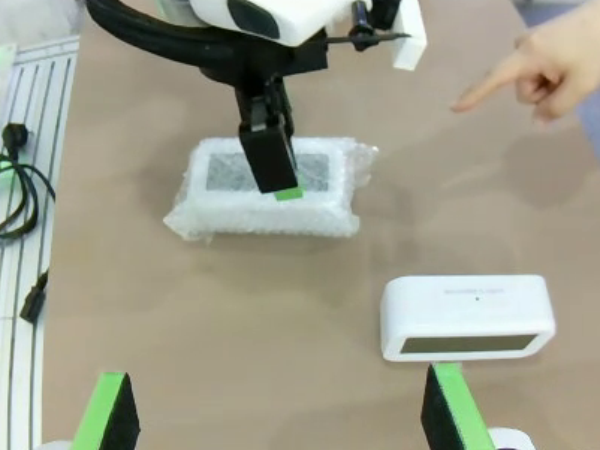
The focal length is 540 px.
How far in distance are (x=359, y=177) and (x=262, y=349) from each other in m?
0.189

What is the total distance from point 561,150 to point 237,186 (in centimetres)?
36.1

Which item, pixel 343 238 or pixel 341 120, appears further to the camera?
pixel 341 120

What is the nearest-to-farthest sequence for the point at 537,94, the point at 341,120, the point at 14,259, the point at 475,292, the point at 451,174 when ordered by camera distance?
the point at 475,292 < the point at 537,94 < the point at 451,174 < the point at 341,120 < the point at 14,259

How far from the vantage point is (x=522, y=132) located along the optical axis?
0.570m

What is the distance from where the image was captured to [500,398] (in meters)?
0.430

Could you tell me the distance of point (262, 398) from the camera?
436mm

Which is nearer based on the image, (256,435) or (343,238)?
(256,435)

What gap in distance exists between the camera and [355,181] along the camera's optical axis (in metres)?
0.520

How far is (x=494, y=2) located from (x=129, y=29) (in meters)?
0.582

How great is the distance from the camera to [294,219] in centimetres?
47.4

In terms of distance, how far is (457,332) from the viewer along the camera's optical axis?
389 millimetres

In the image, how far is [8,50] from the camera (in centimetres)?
84.3

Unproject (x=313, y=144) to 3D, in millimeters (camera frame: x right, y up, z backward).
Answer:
(13, 74, -495)

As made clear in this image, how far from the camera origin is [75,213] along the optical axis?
52.9cm

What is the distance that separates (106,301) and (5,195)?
0.351 meters

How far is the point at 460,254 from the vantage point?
1.633 feet

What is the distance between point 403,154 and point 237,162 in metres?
0.178

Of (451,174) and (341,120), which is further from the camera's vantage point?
(341,120)

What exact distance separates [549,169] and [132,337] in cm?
45.5

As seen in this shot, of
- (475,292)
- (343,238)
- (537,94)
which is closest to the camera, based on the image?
(475,292)

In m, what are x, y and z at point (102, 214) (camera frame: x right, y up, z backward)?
(-0.199, 0.011, -0.527)

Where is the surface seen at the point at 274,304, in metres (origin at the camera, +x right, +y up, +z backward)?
(-0.022, -0.070, -0.477)
